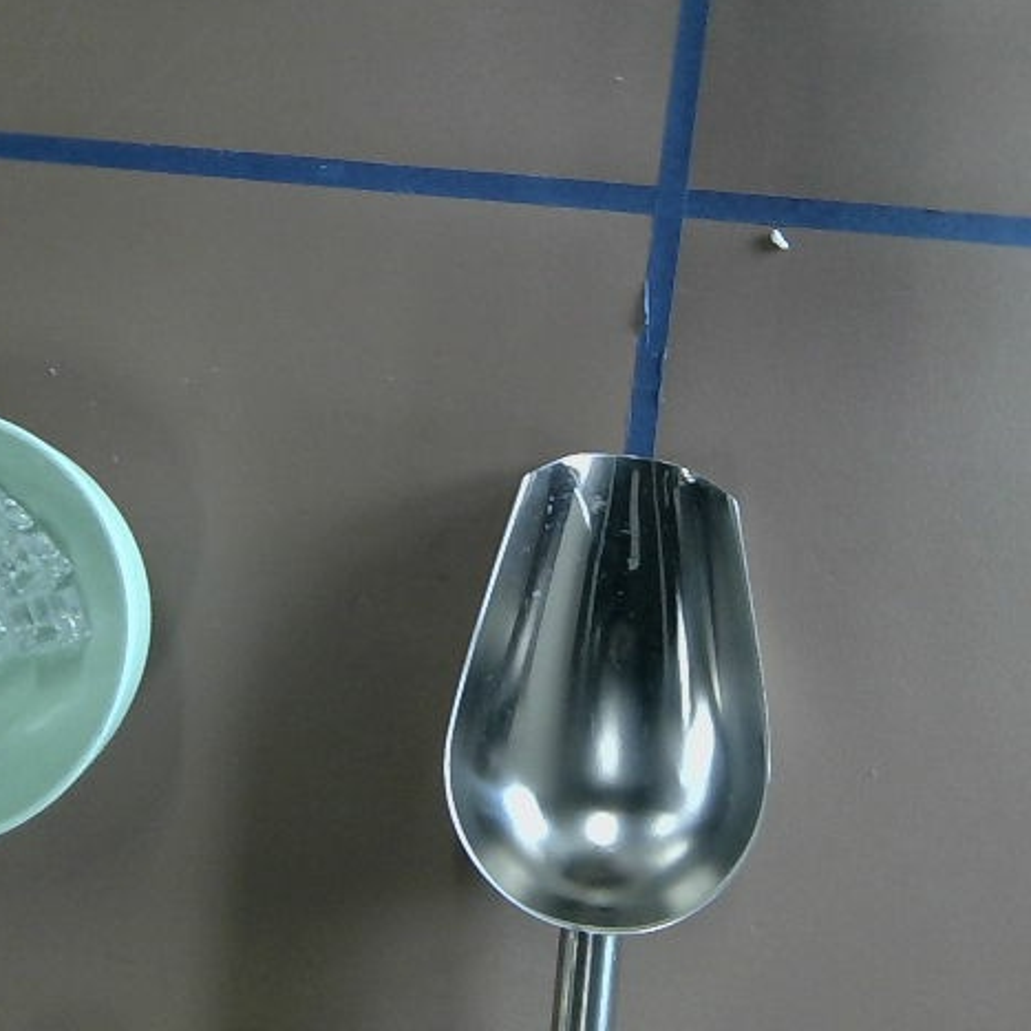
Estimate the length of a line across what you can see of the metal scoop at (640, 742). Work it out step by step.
True size: about 10.1 cm
Opposite edges: (447, 742), (767, 742)
Size in the image = 767 - 447 = 320 px
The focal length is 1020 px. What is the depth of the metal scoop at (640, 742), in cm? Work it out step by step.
Depth = focal length * true size / size in the image = 1020 * 10.1 / 320 = 32.2 cm
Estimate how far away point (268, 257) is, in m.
0.37
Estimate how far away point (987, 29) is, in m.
0.35
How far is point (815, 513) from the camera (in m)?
0.35
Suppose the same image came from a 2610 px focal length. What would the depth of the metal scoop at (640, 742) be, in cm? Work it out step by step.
Depth = focal length * true size / size in the image = 2610 * 10.1 / 320 = 82.4 cm
